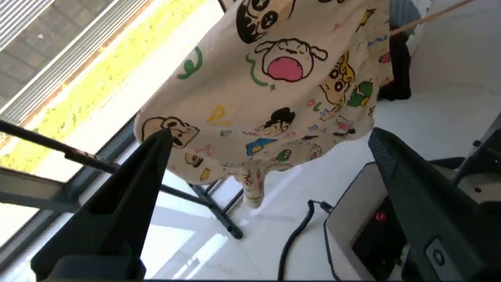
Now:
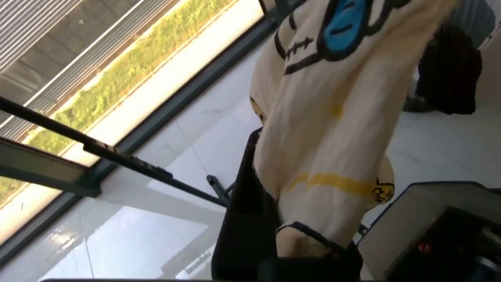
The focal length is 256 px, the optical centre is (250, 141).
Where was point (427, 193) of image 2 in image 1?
[379, 170]
